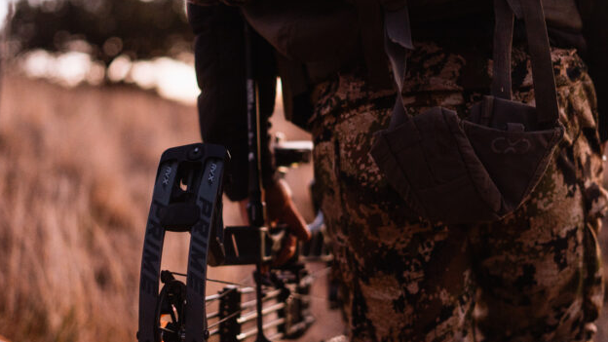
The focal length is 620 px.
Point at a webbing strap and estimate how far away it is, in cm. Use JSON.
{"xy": [502, 15], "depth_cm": 82.9}
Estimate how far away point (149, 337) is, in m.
0.80
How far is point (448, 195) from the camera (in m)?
0.82
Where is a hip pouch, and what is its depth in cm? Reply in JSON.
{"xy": [465, 160], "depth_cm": 80.8}
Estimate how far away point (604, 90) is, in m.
1.05
